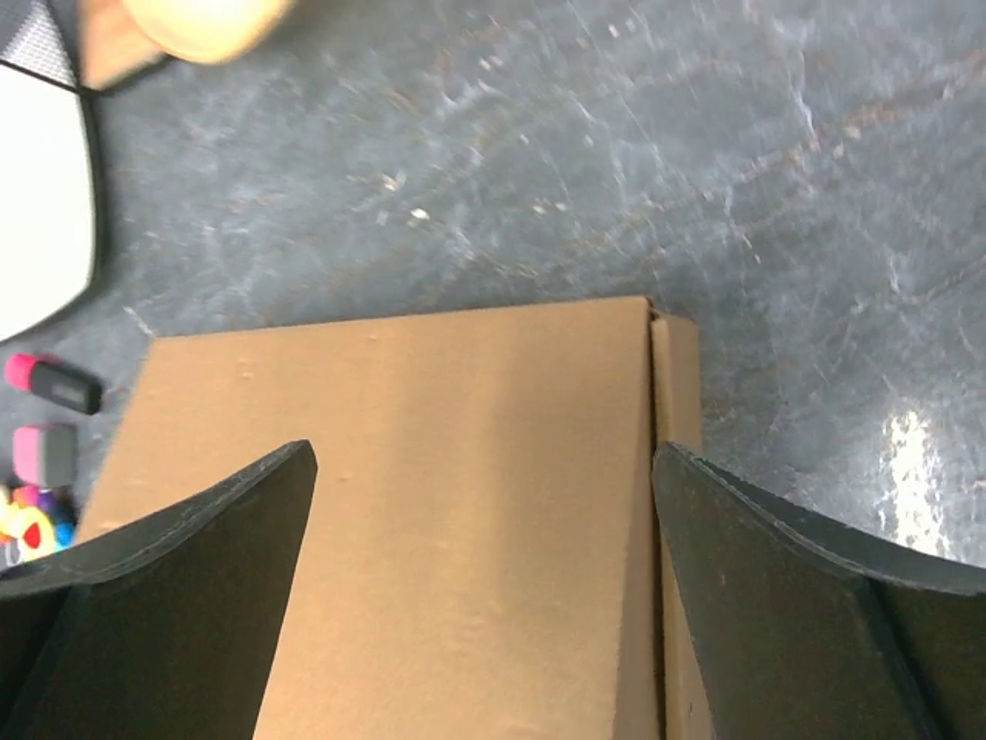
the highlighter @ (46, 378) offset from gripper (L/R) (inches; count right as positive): -13
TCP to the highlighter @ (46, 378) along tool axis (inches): 8
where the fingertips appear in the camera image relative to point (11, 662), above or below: above
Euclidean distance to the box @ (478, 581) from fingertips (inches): 2
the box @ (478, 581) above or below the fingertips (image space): below
